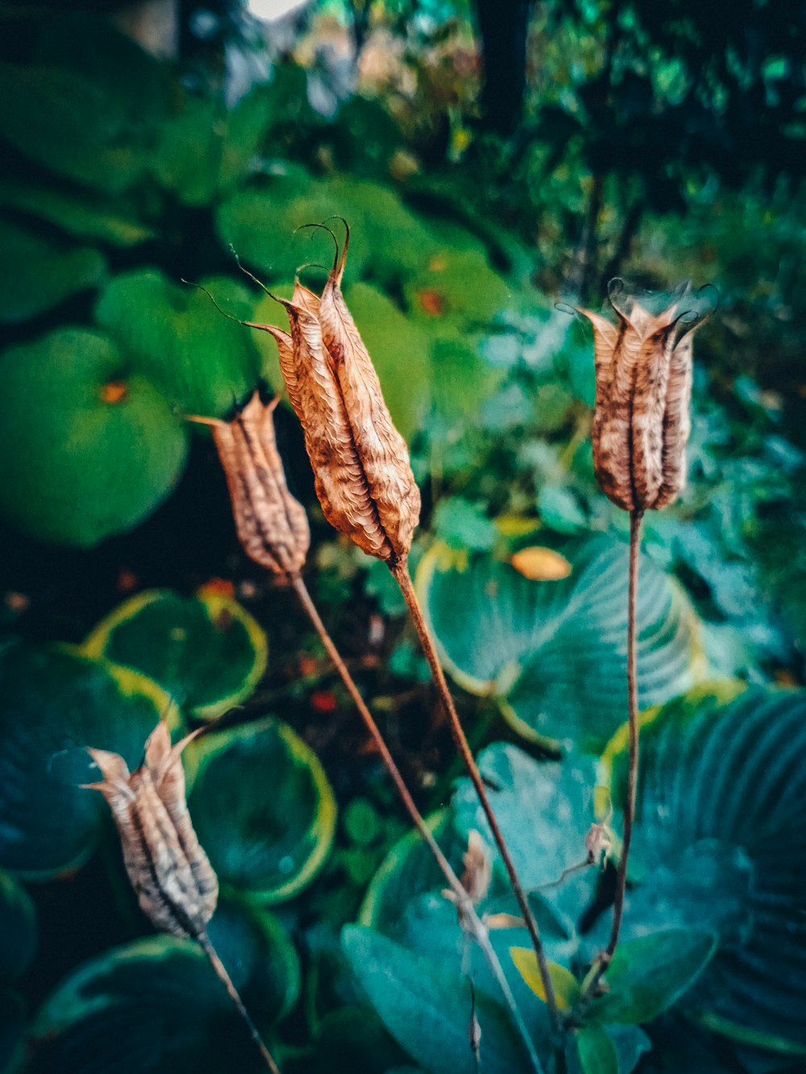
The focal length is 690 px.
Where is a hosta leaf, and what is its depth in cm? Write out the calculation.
Location: (559, 638)
Endpoints: (425, 612), (701, 664)
Apparent size = √((701 - 425)² + (664 - 612)²) = 281 px
Actual size ≈ 6.3 cm
Depth = focal length · actual size / apparent size = 690 · 6.3 / 281 = 15.5 cm
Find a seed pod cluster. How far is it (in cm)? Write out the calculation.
Location: (346, 422)
Endpoints: (298, 280), (392, 561)
Apparent size = √((392 - 298)² + (561 - 280)²) = 296 px
Actual size ≈ 2.5 cm
Depth = focal length · actual size / apparent size = 690 · 2.5 / 296 = 5.8 cm
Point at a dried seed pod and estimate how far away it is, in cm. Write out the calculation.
Location: (644, 399)
Endpoints: (635, 510), (648, 310)
Apparent size = √((648 - 635)² + (510 - 310)²) = 200 px
Actual size ≈ 2.2 cm
Depth = focal length · actual size / apparent size = 690 · 2.2 / 200 = 7.6 cm
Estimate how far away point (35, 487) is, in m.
0.150
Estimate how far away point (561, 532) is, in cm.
16.7
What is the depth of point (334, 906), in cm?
13.9
